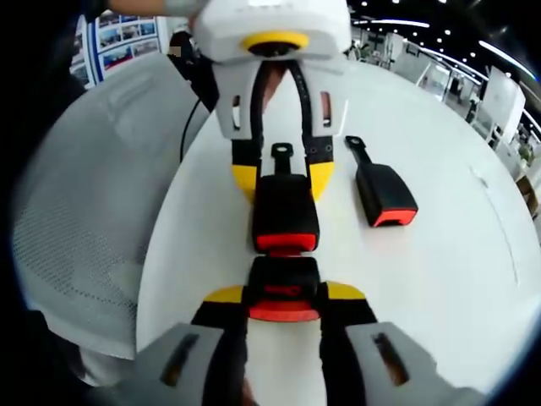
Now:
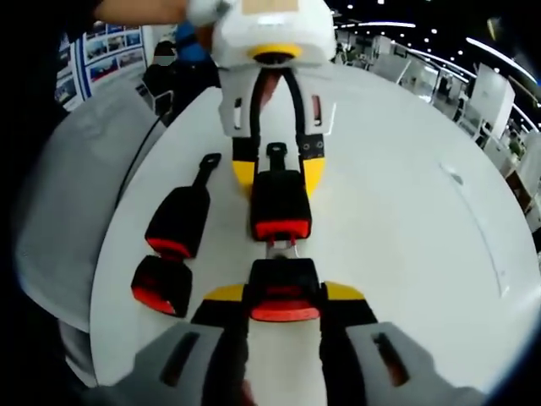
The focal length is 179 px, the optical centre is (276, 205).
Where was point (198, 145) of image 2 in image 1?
hidden
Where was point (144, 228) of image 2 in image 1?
[220, 220]
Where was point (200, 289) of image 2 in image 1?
hidden
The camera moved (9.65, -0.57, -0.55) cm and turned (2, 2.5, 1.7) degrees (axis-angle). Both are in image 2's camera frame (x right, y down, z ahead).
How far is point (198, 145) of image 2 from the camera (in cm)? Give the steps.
Same point in image 1: hidden, so can't triangulate
Estimated depth ≈ 26.6 cm
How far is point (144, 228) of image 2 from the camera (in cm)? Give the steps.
Same point in image 1: (220, 220)
Lens distortion: too large to triangulate
Estimated depth ≈ 16.8 cm
